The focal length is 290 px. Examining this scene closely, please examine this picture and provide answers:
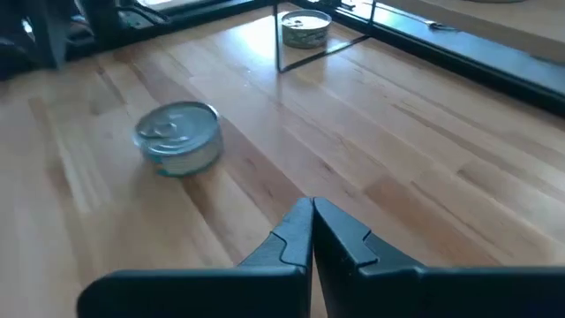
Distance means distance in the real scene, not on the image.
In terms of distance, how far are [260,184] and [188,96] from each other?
7.34 inches

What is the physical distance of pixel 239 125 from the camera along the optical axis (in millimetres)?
344

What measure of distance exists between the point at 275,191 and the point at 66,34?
0.225 metres

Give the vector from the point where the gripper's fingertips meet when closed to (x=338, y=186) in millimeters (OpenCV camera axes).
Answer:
(39, 8, 169)

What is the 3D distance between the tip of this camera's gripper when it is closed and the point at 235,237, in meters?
0.150

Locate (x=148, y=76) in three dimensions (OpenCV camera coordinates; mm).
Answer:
(-208, -124, 426)

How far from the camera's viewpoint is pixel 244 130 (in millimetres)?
338

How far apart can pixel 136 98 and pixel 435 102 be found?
400mm

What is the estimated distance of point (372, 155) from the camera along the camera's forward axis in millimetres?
308

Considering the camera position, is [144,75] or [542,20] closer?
[542,20]

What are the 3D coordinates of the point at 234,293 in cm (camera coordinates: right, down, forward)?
(-0.7, 1.6, 3.5)

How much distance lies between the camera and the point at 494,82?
15.38 inches

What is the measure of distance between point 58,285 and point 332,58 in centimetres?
43.2

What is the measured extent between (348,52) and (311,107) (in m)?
0.167

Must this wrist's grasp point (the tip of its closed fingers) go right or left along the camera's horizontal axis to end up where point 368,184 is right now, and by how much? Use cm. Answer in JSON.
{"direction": "right", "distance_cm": 6.8}

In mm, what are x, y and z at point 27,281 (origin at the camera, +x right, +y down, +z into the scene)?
(-198, 92, 216)

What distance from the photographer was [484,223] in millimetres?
250

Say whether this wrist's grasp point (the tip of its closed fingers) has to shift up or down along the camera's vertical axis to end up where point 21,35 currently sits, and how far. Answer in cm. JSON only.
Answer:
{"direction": "up", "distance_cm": 10.5}

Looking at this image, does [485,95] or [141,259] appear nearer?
[141,259]

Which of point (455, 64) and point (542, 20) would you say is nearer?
point (542, 20)

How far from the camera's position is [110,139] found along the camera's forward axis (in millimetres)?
329

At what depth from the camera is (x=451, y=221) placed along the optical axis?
0.251 metres

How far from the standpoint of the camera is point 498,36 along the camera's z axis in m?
0.190

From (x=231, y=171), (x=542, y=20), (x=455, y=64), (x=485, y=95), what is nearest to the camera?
(x=542, y=20)

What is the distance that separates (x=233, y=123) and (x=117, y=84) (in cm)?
20.2

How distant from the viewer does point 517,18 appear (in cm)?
19.2

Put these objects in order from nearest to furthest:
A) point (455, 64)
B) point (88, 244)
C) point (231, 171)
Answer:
point (88, 244) → point (231, 171) → point (455, 64)
